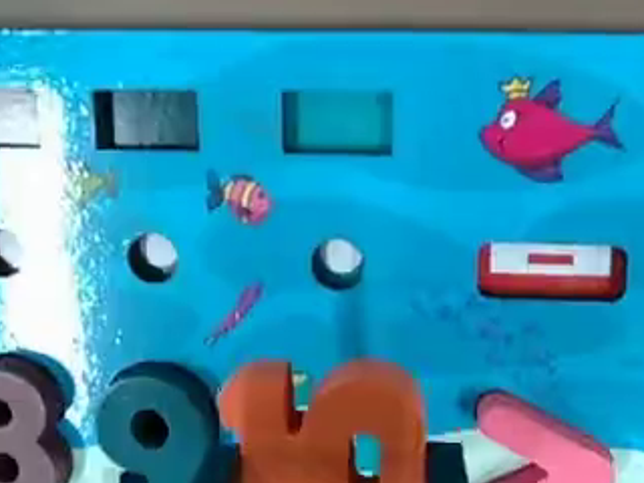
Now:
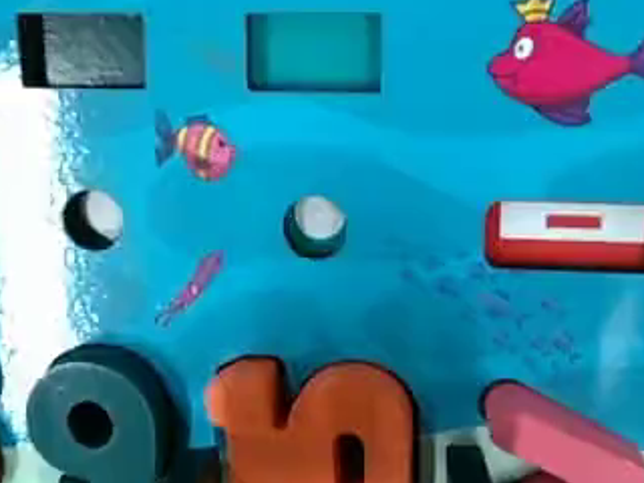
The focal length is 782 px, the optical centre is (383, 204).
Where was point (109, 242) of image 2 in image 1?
[165, 276]
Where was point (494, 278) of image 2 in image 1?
[485, 306]
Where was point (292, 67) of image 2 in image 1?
[319, 134]
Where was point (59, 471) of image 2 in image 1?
[121, 469]
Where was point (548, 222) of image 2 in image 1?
[529, 259]
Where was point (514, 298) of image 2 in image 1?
[501, 323]
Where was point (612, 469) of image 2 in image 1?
[583, 463]
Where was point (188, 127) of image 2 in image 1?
[233, 182]
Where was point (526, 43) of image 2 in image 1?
[510, 115]
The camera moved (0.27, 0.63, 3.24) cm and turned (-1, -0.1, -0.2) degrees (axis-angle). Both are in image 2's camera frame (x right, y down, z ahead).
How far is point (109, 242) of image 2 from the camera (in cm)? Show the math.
Same point in image 1: (165, 276)
Lens distortion: small
Without the rotation = (165, 276) rotated by (1, 0.1, 0.2) degrees = (167, 261)
Disparity in x = 167 - 109 = 58 px
Pixels from centre = 167 - 383 = -216 px
Depth = (focal length * move right - pixels from centre * move ahead) / disparity = (782 * 0.27 - (-216) * 3.24) / 58 = (211.14 - (-699.84)) / 58 = 910.98 / 58 = 15.7 cm
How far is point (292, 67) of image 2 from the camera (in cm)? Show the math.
Same point in image 1: (319, 134)
Lens distortion: small
Without the rotation = (319, 134) rotated by (1, 0.1, 0.2) degrees = (321, 120)
Disparity in y = 120 - 67 = 53 px
Pixels from centre = 120 - 204 = -84 px
Depth = (focal length * move down - pixels from centre * move ahead) / disparity = (782 * 0.63 - (-84) * 3.24) / 53 = (492.66 - (-272.16)) / 53 = 764.82 / 53 = 14.4 cm
